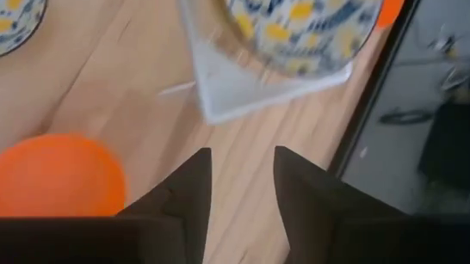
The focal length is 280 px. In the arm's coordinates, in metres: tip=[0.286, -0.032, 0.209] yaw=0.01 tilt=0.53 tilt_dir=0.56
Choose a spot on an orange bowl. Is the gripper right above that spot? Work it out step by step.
Orange bowl: pixel (54, 177)
Going straight down, the gripper lands at: (136, 111)
Offset right in the picture ≈ -0.082 m
Offset up in the picture ≈ -0.062 m
Picture right, in the arm's axes = (cos(yaw), sin(yaw)) = (cos(0.01), sin(0.01)) = (1.000, 0.010)
Picture up, in the arm's axes = (-sin(yaw), cos(yaw)) = (-0.010, 1.000)
Move = offset right · picture right + offset up · picture up = -0.082 · (1.000, 0.010) + (-0.062) · (-0.010, 1.000) = (-0.081, -0.063) m
New position = tip + move = (0.286, -0.032) + (-0.081, -0.063) = (0.205, -0.095) m
Distance to move = √((-0.081)² + (-0.063)²) = 0.103 m
Lined up (within 0.02 m)? 0.103 ≥ 0.02, so no
